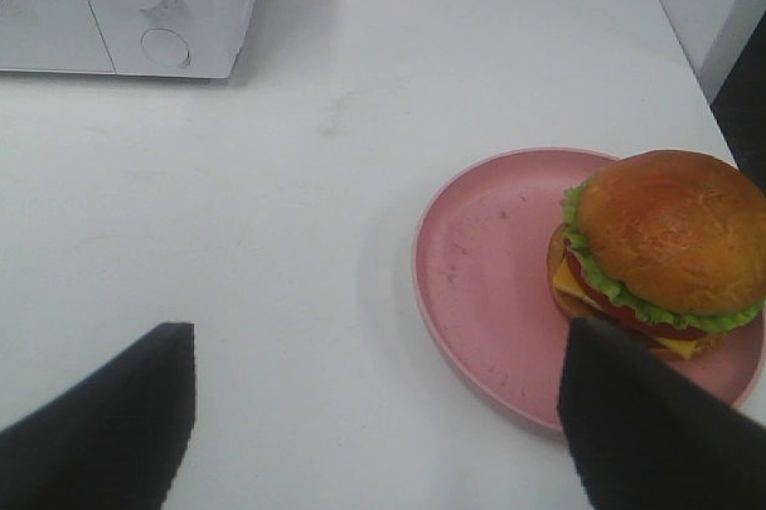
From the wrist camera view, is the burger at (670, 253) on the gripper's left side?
no
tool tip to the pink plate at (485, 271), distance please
29.3 centimetres
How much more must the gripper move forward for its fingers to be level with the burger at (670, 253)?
17.3 centimetres
